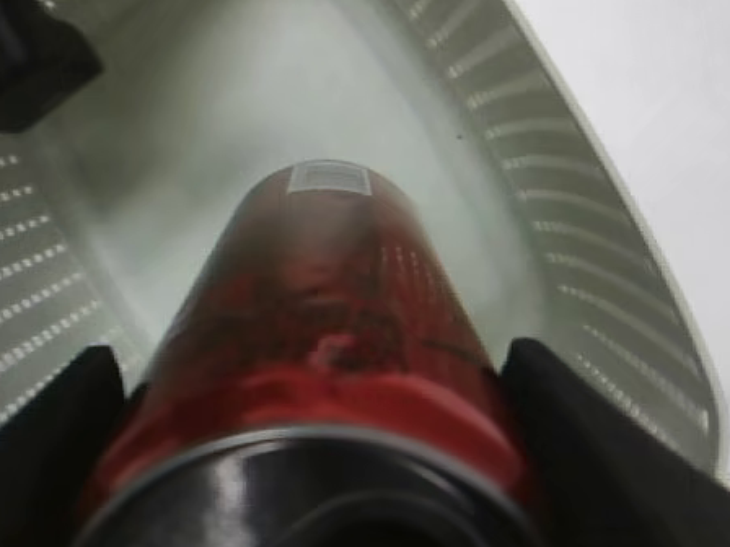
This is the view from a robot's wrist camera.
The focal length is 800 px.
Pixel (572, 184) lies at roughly 26.4 cm from the camera.
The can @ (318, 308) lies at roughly 10.2 cm from the camera.
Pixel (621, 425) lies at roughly 9.6 cm from the camera.
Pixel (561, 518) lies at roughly 9.7 cm from the camera.
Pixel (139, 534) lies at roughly 7.7 cm from the camera.
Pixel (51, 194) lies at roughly 27.6 cm from the camera.
